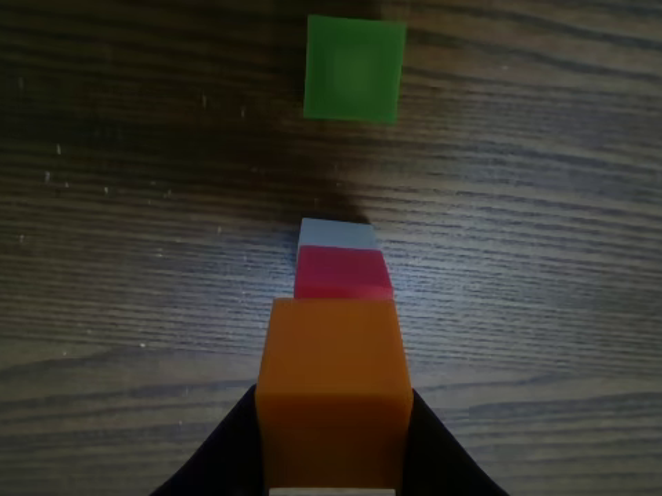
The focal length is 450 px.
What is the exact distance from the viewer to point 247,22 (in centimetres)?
13.8

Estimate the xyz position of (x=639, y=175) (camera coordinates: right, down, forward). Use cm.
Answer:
(10.9, -2.6, 15.8)

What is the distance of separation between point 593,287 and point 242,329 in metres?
0.138

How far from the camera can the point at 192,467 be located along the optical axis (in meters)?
0.067

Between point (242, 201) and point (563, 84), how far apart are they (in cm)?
11.4

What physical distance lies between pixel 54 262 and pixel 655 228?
0.224 metres

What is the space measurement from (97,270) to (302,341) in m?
0.117

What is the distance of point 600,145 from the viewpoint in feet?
0.504

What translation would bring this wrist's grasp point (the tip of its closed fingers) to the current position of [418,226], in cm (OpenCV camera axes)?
(3.2, -4.4, 6.7)

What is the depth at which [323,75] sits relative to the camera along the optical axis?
11.8 cm

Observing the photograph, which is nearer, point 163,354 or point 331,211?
point 331,211

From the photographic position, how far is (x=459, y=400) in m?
0.191

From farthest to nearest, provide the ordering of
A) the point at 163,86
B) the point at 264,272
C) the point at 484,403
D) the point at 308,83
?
the point at 484,403, the point at 264,272, the point at 163,86, the point at 308,83

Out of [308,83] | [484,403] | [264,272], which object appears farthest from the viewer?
[484,403]

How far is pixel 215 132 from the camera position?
150 millimetres

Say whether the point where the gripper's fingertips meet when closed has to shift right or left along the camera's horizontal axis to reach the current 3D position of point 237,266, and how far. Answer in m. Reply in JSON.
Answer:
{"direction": "left", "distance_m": 0.034}

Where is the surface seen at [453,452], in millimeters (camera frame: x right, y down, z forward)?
(19, 32, 69)

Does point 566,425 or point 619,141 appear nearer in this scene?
point 619,141

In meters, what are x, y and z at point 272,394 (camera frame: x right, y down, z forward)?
(-0.010, 0.025, 0.075)

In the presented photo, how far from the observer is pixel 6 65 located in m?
0.141

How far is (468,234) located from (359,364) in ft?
0.324

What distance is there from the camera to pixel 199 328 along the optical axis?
6.96 inches

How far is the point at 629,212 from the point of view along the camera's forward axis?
162mm

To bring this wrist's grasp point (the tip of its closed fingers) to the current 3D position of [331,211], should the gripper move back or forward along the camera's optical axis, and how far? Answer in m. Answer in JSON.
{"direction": "forward", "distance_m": 0.064}

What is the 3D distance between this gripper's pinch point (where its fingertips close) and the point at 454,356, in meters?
0.101

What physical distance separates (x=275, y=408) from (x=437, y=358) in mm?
121

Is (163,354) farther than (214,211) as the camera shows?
Yes
